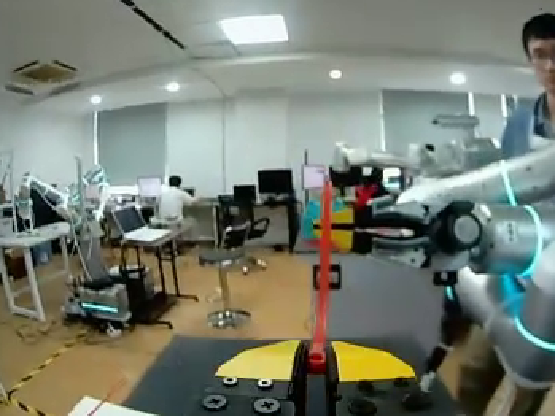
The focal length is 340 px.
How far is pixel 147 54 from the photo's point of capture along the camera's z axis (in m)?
3.363

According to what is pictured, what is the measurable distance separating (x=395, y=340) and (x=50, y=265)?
507.9 centimetres

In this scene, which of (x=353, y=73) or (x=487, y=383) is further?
(x=353, y=73)

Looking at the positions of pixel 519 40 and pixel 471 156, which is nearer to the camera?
pixel 471 156

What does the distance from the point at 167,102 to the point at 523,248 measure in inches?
235.58

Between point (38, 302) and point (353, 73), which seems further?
point (353, 73)

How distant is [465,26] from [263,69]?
247.2 centimetres

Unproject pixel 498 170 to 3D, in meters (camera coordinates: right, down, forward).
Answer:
(0.399, -0.067, 0.515)

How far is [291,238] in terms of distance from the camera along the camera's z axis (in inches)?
201.75

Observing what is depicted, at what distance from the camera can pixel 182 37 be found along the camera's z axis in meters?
3.037

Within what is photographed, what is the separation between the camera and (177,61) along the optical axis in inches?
147.33

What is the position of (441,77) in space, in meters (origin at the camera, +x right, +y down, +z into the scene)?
(2.295, -1.888, 4.136)

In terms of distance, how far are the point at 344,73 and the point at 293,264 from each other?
104.65 inches

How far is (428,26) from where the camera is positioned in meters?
2.766

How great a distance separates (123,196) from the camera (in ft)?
18.841

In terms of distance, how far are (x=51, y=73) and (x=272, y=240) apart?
4.021 m

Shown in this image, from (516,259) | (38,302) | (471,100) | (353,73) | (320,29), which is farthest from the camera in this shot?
(471,100)

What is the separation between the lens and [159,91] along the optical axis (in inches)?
197.17

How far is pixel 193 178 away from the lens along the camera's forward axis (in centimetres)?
562.4

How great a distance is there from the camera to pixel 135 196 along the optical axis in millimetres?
5773

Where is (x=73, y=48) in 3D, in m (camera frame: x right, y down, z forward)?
(-2.182, -1.613, 2.755)

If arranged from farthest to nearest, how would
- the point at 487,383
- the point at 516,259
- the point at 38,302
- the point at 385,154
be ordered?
the point at 38,302 → the point at 385,154 → the point at 487,383 → the point at 516,259

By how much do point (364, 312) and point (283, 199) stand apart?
308.8 centimetres
